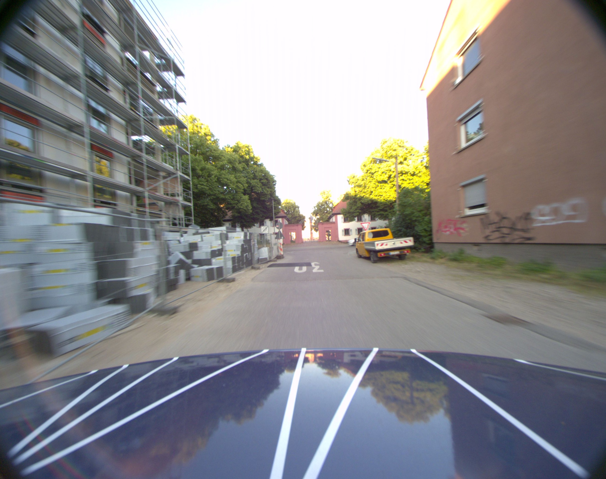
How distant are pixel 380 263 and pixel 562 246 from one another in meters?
7.77

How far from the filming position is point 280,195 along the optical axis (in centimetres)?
3879

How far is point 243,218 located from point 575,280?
1360 inches

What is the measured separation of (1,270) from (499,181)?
1345cm

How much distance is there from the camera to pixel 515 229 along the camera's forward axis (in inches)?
266

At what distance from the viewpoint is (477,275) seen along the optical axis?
739cm

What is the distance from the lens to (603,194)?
4.76 meters

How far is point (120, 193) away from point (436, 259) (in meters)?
16.6

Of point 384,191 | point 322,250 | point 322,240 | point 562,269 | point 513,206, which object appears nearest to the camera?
point 562,269

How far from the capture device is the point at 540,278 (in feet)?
19.5

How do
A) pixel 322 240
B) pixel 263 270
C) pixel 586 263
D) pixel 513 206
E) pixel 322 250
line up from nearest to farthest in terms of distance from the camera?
pixel 586 263 → pixel 513 206 → pixel 263 270 → pixel 322 250 → pixel 322 240

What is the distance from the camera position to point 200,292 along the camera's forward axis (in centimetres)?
630

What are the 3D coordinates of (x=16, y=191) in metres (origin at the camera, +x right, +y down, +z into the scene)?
(-9.98, -1.74, 7.39)

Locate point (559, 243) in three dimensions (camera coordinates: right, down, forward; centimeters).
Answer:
(674, 5, 563)

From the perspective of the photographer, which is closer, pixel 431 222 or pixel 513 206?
pixel 513 206

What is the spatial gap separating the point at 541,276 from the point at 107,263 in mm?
11108

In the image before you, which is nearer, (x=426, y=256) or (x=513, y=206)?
(x=513, y=206)

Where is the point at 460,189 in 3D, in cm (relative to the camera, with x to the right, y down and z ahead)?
(666, -224, 906)

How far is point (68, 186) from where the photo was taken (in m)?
9.06

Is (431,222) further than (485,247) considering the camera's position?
Yes

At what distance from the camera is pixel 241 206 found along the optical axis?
27.6 metres

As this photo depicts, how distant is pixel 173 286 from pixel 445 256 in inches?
452

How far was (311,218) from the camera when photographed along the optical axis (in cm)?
4927
